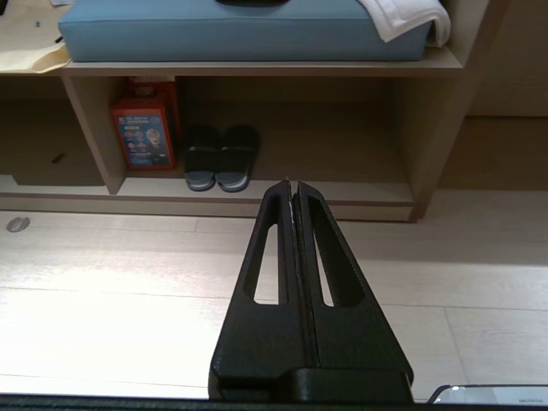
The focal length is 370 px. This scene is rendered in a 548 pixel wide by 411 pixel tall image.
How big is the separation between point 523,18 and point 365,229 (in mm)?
801

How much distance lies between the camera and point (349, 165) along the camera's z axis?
1.055 metres

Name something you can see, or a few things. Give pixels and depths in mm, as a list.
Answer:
- floor (64, 297): 838 mm

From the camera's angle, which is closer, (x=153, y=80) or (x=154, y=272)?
(x=154, y=272)

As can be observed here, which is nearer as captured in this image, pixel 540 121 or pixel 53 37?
pixel 53 37

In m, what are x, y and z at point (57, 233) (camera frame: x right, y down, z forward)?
(-0.586, 0.075, 0.975)

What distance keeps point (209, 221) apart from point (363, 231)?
411mm

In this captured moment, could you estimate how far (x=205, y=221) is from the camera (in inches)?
39.57

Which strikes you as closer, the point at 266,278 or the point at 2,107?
the point at 266,278

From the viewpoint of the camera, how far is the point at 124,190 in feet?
3.260

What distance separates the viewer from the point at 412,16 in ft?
2.197

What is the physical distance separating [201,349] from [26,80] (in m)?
1.156

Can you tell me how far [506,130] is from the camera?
128.8 cm

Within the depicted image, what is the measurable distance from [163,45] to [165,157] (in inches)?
14.01

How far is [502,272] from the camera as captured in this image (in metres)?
0.896

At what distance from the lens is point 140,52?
0.737 metres

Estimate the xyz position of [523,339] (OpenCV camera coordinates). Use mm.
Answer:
(516, 278, 779)

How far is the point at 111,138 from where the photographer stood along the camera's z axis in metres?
0.941
